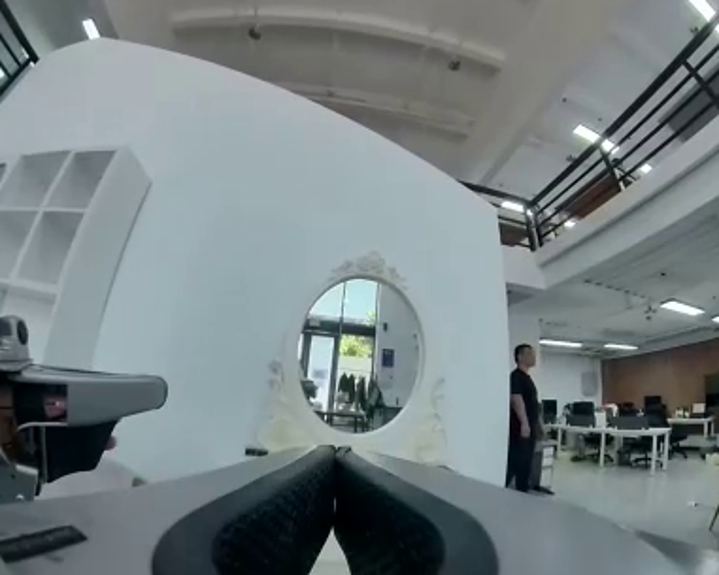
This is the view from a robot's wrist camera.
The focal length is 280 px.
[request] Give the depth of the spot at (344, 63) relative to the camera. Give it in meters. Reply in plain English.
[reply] Depth: 4.04 m.
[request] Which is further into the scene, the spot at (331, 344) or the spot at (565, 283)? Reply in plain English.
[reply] The spot at (565, 283) sits farther back.
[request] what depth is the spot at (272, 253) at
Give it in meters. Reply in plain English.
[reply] The camera is 1.02 m from the spot at (272, 253).
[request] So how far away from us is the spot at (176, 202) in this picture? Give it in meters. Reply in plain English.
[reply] 1.03 m from the camera.
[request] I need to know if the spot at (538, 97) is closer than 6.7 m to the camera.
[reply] yes
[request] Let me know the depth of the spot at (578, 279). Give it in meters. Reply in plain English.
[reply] That's 2.86 m.
